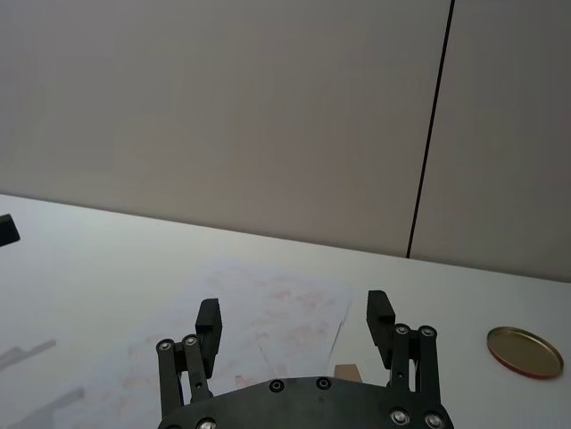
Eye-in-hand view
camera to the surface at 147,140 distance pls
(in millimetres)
569 millimetres
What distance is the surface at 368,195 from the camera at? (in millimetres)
502 millimetres
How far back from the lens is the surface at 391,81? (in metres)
0.430 metres
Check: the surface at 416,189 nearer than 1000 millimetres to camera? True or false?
true
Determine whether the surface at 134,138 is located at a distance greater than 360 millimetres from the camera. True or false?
true
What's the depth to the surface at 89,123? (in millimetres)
585 millimetres
